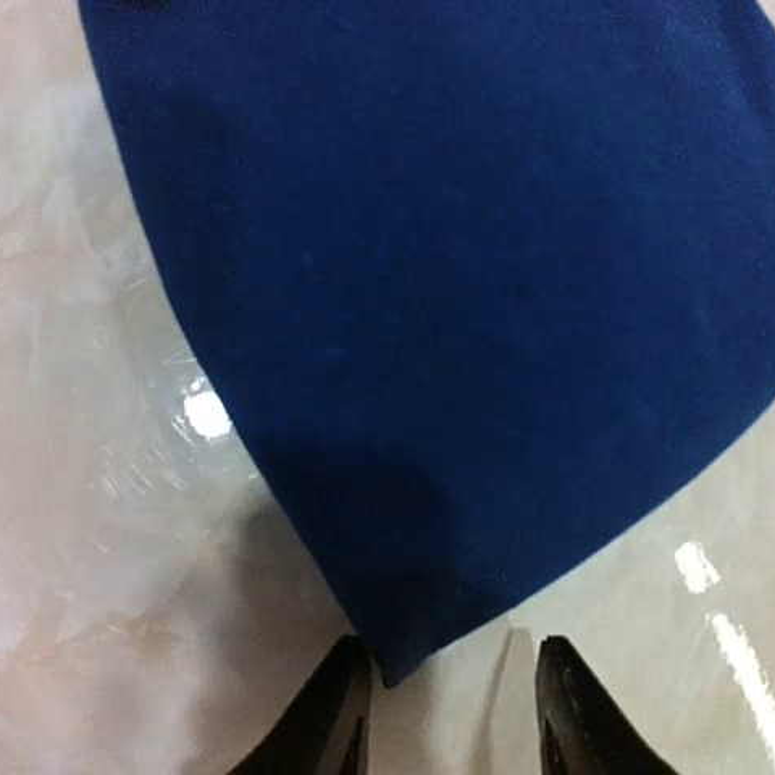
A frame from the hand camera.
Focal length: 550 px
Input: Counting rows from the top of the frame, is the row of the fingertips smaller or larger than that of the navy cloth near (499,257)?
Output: larger
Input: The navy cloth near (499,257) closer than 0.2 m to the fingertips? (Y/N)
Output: Y
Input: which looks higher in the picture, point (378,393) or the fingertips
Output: point (378,393)
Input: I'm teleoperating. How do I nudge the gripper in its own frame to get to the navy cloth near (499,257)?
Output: 0.010 m to the right; 0.062 m up; 0.055 m forward
